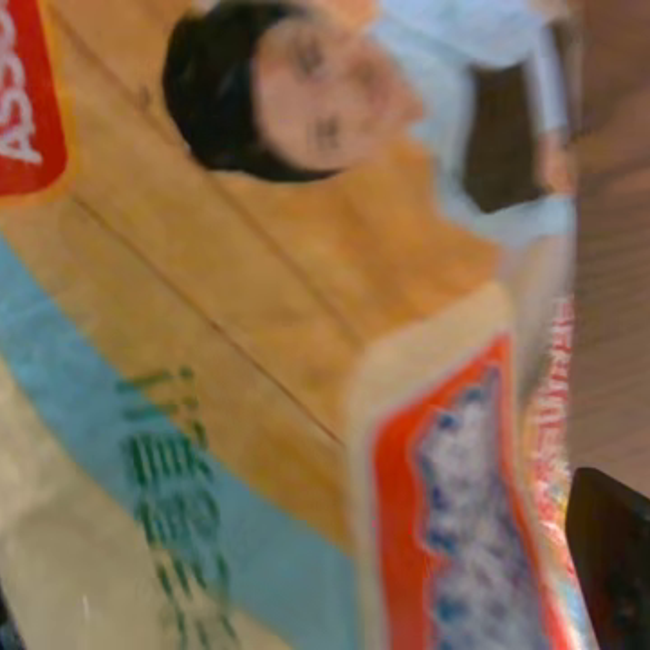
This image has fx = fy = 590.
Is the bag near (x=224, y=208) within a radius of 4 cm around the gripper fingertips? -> Nope.
